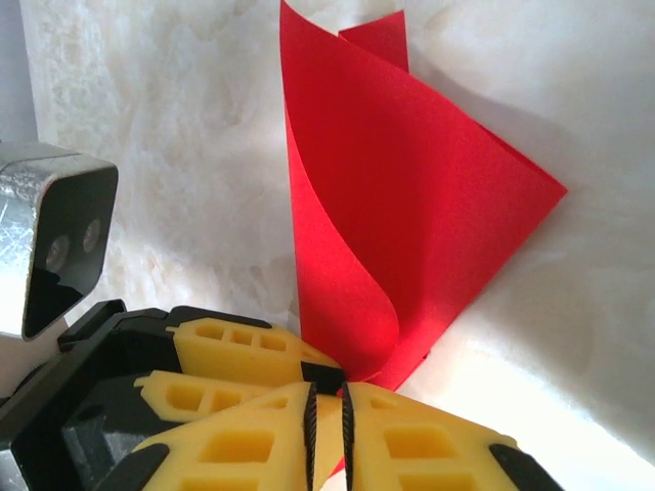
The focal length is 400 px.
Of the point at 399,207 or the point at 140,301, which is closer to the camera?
the point at 399,207

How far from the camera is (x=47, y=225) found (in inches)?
3.84

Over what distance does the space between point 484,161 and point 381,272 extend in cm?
4.7

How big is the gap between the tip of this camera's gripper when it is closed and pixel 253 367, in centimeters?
5.6

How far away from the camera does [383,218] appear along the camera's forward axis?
12.5cm

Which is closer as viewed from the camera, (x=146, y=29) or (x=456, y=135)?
(x=456, y=135)

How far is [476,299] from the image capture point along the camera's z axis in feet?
0.354

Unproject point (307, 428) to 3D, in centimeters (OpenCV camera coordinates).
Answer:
(-0.4, 3.5, 7.9)

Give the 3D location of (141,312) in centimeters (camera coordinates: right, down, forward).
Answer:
(-7.0, 2.4, 15.1)

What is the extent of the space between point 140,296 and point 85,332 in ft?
0.547

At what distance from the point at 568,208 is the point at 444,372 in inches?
2.26

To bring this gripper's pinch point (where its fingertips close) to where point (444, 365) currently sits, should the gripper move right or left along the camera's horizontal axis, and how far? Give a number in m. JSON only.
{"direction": "right", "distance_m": 0.034}

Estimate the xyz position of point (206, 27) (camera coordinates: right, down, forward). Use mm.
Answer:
(-57, -104, 187)

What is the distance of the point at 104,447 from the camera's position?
0.326ft

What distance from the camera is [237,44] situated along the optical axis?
0.171 meters

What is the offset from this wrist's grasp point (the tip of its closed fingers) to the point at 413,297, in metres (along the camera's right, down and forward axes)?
(0.025, -0.021, 0.026)

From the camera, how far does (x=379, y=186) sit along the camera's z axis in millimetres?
124

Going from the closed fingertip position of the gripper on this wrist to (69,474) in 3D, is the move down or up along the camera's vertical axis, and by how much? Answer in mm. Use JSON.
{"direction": "down", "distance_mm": 23}

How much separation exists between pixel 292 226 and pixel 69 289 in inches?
3.08

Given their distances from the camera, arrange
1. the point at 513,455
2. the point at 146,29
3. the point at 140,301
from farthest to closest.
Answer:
1. the point at 140,301
2. the point at 146,29
3. the point at 513,455

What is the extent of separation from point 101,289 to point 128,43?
234 millimetres

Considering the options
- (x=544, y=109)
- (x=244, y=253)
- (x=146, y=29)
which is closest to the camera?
(x=544, y=109)

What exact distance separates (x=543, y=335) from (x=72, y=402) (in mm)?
125

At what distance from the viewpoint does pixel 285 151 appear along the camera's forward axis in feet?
0.518

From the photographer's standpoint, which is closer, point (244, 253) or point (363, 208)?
point (363, 208)

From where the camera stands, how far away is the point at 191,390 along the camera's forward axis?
0.116 meters

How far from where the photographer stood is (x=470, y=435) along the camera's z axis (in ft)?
0.216
